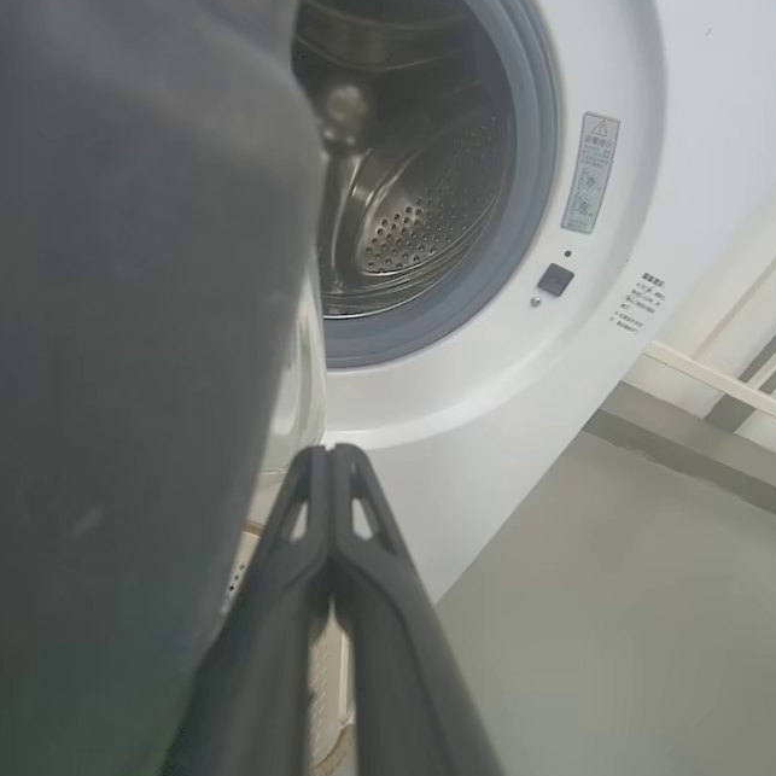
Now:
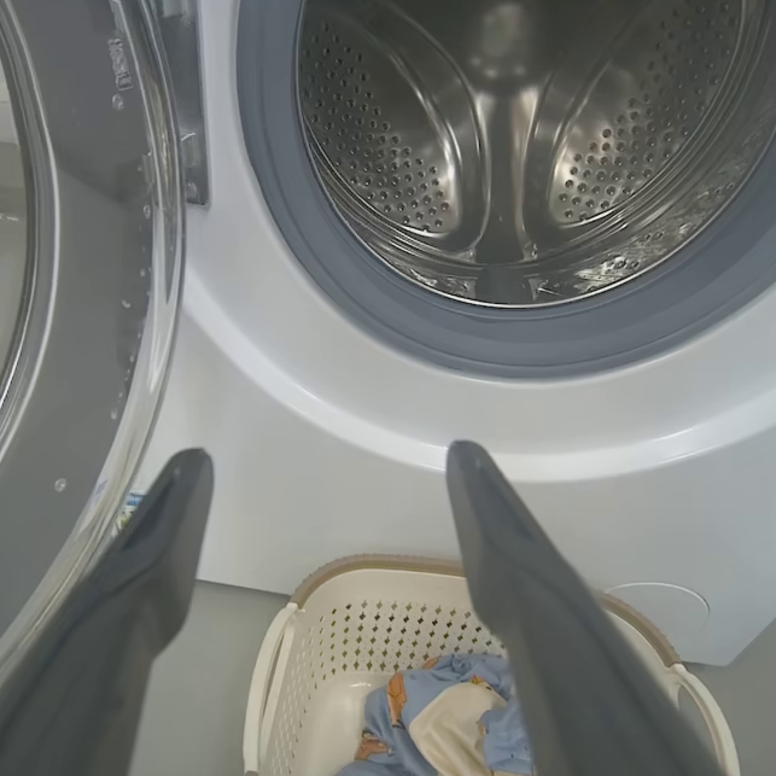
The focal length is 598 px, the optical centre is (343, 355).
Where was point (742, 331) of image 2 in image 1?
[433, 360]
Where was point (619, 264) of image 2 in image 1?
[365, 296]
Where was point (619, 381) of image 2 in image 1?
[348, 380]
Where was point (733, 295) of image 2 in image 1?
[427, 331]
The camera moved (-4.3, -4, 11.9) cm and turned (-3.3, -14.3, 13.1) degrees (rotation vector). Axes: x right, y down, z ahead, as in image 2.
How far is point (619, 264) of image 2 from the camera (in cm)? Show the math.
Same point in image 1: (365, 296)
Lens distortion: small
Corrected for the turn = (365, 296) rotated by (3.3, 14.3, -13.1) degrees = (500, 237)
Shift in x = 500 - 619 = -119 px
Pixels from centre = 500 - 343 = 157 px
Depth = (focal length * move right - pixels from centre * move ahead) / shift = (598 * (-4.3) - 157 * 11.9) / (-119) = (-2571.4 - 1868.3) / (-119) = -4439.7 / (-119) = 37.3 cm
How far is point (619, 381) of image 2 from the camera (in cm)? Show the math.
Same point in image 1: (348, 380)
Lens distortion: small
Corrected for the turn = (348, 380) rotated by (3.3, 14.3, -13.1) degrees = (501, 327)
Shift in x = 501 - 619 = -118 px
Pixels from centre = 501 - 343 = 158 px
Depth = (focal length * move right - pixels from centre * move ahead) / shift = (598 * (-4.3) - 158 * 11.9) / (-118) = (-2571.4 - 1880.2) / (-118) = -4451.6 / (-118) = 37.7 cm
